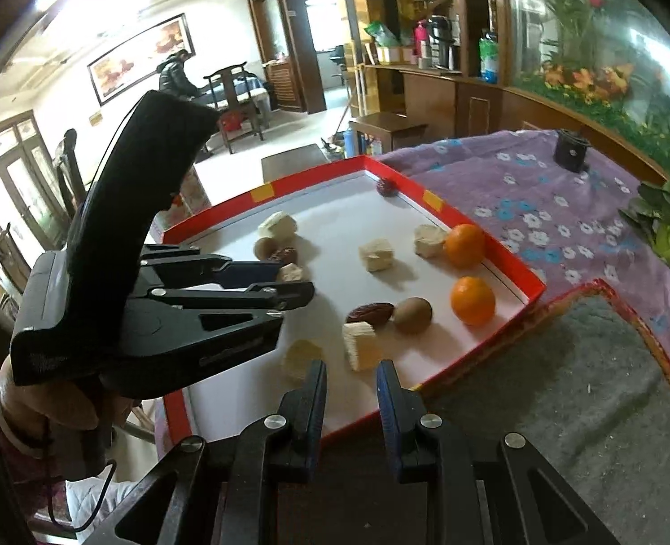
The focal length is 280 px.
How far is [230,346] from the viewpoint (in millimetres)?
98

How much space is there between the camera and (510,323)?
0.471 feet

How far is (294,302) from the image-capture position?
17.2cm

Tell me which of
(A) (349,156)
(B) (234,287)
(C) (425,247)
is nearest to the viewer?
(B) (234,287)

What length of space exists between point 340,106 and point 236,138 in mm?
1435

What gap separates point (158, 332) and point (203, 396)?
10.8cm

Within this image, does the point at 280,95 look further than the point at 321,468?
Yes

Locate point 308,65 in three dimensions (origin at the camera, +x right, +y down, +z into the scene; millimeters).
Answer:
(-360, -2628, 2772)

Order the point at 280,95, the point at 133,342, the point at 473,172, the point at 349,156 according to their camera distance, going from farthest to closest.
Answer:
the point at 280,95
the point at 349,156
the point at 473,172
the point at 133,342

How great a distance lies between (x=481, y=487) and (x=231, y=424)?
0.147 metres

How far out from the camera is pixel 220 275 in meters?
0.167

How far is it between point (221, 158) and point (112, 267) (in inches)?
121.11

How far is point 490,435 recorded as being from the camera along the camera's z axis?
0.400 feet

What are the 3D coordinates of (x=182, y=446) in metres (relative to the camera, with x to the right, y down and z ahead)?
(-0.045, 0.048, 0.059)

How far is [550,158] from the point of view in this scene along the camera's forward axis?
0.351 m

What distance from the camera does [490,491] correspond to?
0.157 feet

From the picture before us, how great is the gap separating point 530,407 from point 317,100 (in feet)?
12.694

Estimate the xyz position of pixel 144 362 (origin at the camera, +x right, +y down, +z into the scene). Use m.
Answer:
(-0.059, 0.026, 0.068)

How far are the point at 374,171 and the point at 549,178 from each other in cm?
27.3

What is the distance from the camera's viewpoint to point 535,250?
22.0cm

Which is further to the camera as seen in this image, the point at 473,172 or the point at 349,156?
the point at 349,156

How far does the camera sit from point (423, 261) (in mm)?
220

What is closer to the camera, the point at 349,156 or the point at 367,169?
the point at 367,169
